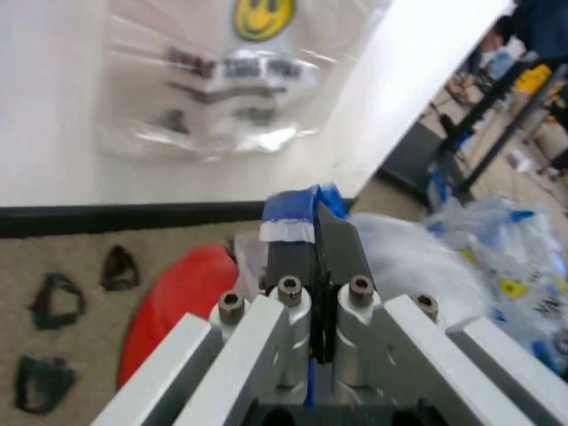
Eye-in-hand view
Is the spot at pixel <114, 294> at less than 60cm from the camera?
yes
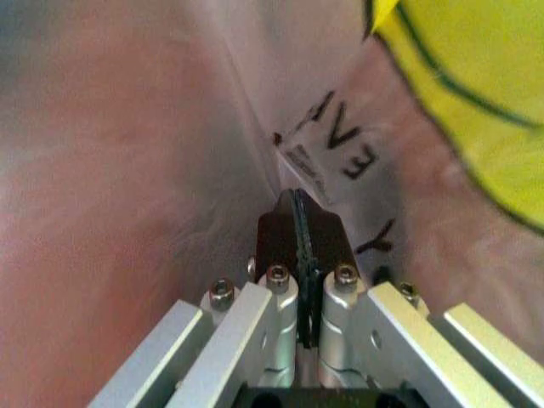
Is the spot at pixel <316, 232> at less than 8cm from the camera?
no
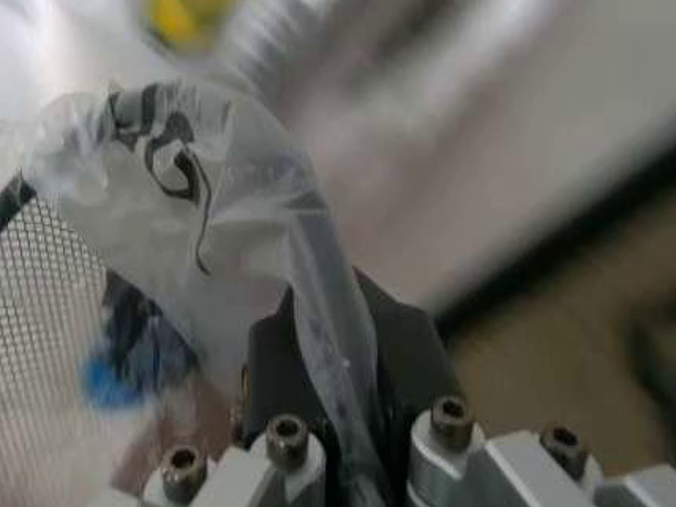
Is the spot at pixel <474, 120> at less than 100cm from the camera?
yes
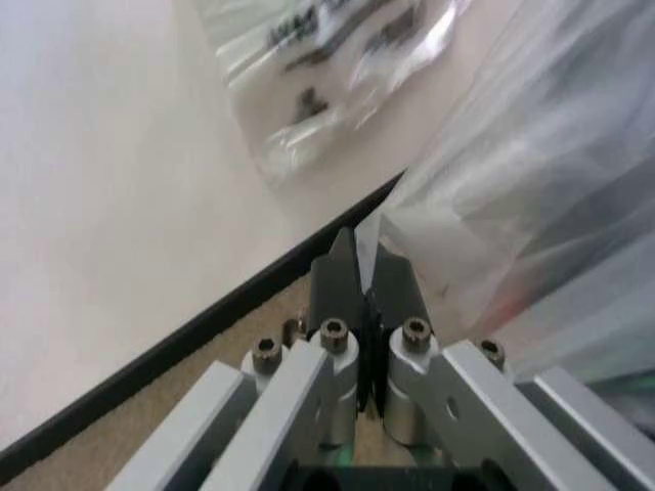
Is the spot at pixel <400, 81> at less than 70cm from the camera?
yes
